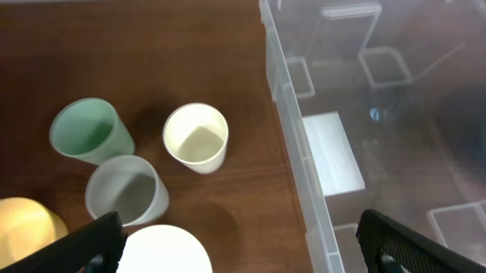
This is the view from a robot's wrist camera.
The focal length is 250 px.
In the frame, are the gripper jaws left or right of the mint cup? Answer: Right
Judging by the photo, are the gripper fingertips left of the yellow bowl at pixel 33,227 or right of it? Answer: Right
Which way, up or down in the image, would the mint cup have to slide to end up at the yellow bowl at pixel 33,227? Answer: Down
